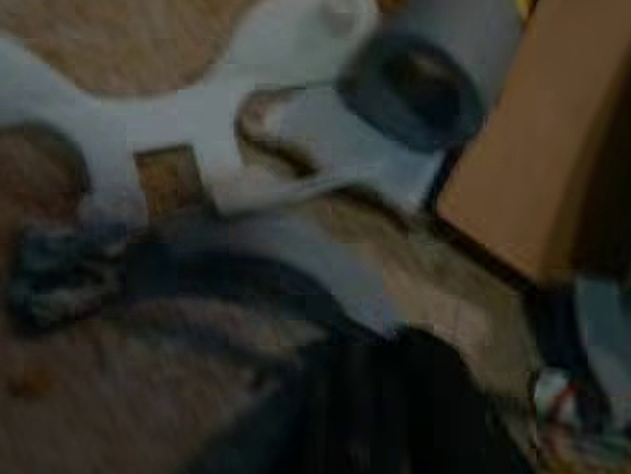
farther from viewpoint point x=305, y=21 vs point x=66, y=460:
point x=305, y=21
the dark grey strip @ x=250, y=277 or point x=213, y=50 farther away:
point x=213, y=50
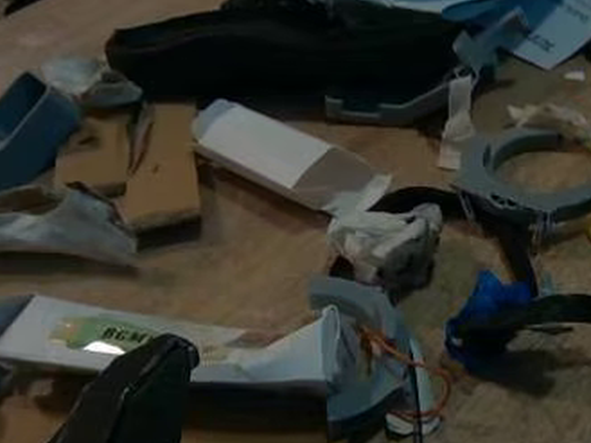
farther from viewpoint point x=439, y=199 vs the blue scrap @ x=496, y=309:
point x=439, y=199
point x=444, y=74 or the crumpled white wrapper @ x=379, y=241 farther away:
point x=444, y=74
